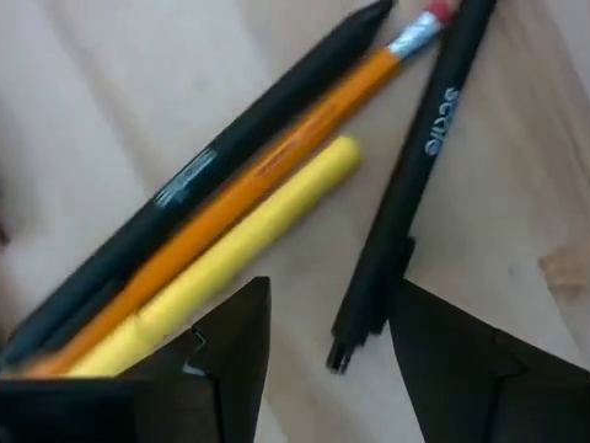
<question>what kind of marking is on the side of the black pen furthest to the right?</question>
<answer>light-coloured lettering</answer>
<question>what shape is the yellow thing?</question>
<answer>a long, thin cylinder with a rounded end</answer>
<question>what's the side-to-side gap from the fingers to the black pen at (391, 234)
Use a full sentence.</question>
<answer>Compared with the fingertips, the black pen at (391, 234) sits off to the side by 1.7 cm to the right.</answer>
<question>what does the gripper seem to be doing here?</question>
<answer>it looks like it's moving in to pick up one of the pens or pencils from the surface.</answer>
